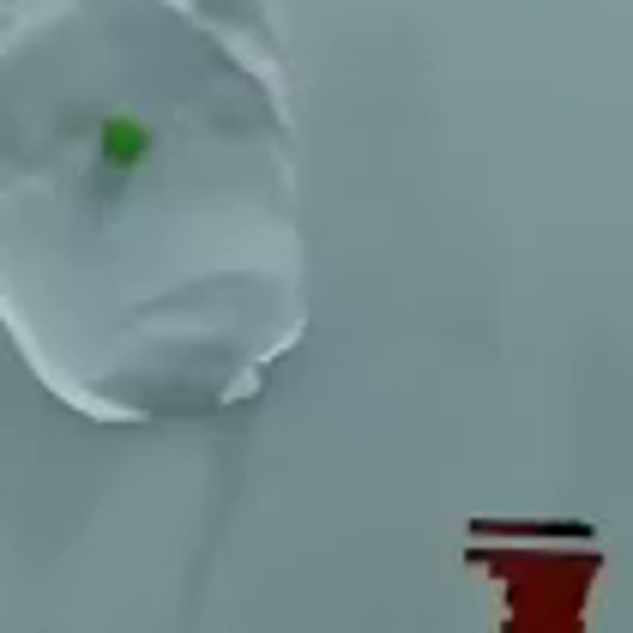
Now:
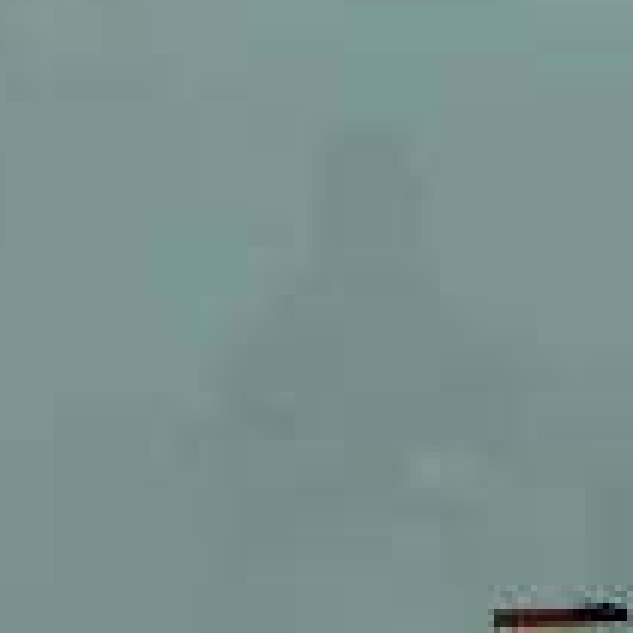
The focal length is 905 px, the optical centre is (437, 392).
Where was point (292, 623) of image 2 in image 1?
[279, 518]
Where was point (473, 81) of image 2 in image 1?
[489, 9]
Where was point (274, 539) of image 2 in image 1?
[267, 437]
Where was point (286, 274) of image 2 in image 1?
[295, 184]
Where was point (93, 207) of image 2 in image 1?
[111, 106]
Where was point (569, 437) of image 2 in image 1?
[553, 361]
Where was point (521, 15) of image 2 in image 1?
out of view
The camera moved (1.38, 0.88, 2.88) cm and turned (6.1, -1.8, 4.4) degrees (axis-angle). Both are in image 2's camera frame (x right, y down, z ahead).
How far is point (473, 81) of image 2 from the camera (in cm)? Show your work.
In image 1: (489, 9)
Lens distortion: too large to triangulate
Depth ≈ 60.7 cm
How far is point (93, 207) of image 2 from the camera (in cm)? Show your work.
In image 1: (111, 106)
Lens distortion: too large to triangulate
Depth ≈ 54.9 cm
